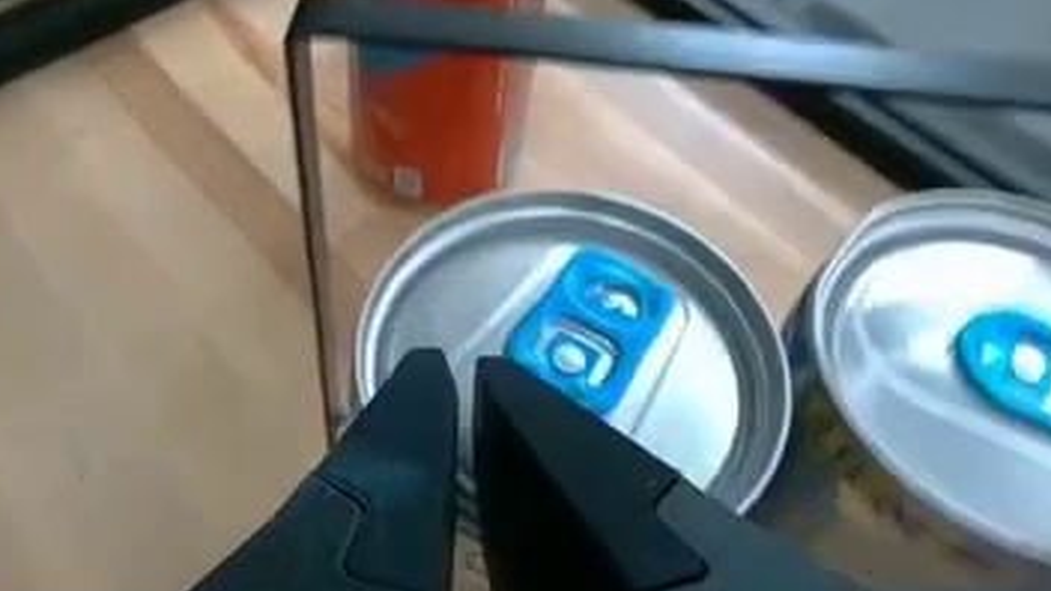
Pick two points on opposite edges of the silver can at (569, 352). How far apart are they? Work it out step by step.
Actual size ≈ 5.3 cm
Edges: (355, 359), (776, 346)
Apparent size = √((776 - 355)² + (359 - 346)²) = 421 px
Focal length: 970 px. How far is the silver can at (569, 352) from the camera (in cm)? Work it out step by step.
Distance = focal length × actual size / apparent size = 970 × 5.3 / 421 = 12.2 cm
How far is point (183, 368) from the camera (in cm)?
32.1
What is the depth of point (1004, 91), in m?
0.144
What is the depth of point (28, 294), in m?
0.340
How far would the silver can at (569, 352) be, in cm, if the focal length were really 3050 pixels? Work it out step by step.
Distance = focal length × actual size / apparent size = 3050 × 5.3 / 421 = 38.4 cm
